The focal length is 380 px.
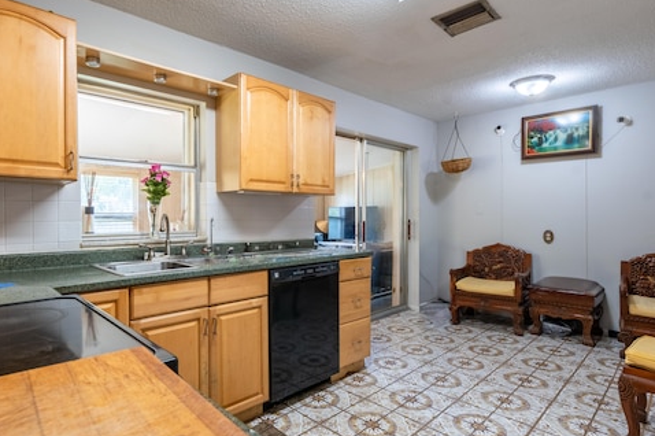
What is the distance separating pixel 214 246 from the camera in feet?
8.72

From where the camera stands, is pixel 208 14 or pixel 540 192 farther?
pixel 540 192

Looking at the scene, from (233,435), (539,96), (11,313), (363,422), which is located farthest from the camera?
(539,96)

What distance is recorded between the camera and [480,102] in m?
4.27

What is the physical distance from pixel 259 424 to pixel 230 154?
1.69 meters

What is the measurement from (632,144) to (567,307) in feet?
5.49

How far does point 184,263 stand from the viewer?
225cm

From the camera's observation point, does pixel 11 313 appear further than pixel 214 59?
No

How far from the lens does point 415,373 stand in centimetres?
282

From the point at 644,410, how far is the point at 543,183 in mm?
2670

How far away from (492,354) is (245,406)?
217 cm

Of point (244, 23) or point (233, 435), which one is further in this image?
point (244, 23)

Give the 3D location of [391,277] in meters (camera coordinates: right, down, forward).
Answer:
(0.75, 0.72, 4.64)

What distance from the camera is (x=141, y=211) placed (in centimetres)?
244

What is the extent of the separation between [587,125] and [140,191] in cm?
423

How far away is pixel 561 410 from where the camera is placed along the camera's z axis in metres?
2.36

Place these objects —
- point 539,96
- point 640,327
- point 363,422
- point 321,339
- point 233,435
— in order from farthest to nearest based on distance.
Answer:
point 539,96 > point 640,327 > point 321,339 > point 363,422 > point 233,435

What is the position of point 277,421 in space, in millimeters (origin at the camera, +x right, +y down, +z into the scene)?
(-291, 1152, 2121)

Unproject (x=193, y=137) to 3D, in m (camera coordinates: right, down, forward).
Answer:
(-0.97, -0.58, 2.65)

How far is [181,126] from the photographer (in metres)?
2.64

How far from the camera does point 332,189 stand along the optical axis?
10.1ft

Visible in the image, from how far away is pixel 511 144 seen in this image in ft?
14.8

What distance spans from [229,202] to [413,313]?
2.76 meters
